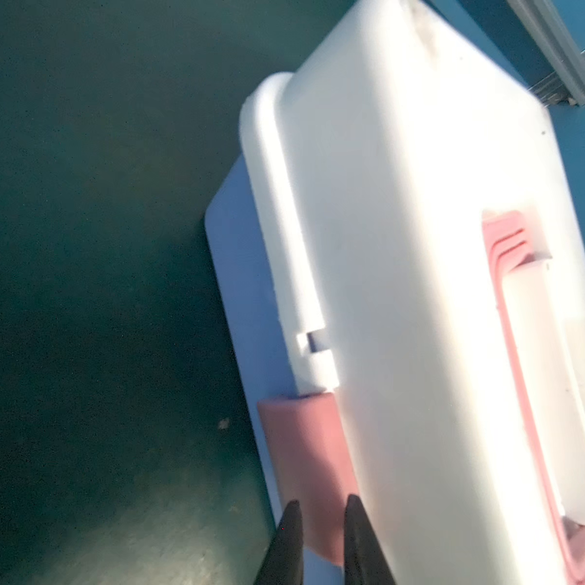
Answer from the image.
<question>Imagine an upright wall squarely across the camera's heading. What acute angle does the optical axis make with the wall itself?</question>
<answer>36 degrees</answer>
